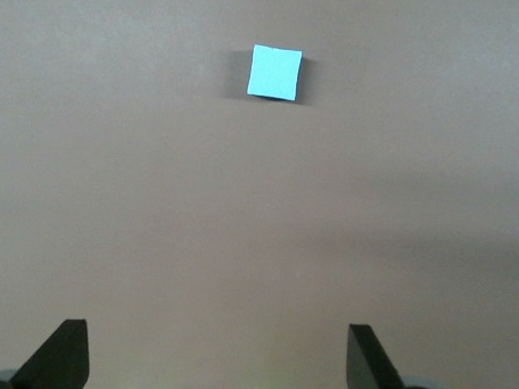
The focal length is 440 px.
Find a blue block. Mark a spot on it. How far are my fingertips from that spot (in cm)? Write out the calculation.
Where the fingertips would meet: at (218, 349), depth ≈ 16.4 cm
Blue block: at (273, 74), depth ≈ 53.8 cm
Ahead = object depth − fingertip depth = 53.8 − 16.4 = 37.4 cm
Right of the fingertips ≈ 4.4 cm
Down from the fingertips ≈ -19.4 cm
Straight-line distance = √(ahead² + right² + down²) = √(37.4² + 4.4² + (-19.4)²) = 42.4 cm
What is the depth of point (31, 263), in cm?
67.1
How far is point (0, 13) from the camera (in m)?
0.601
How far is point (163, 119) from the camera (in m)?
0.616
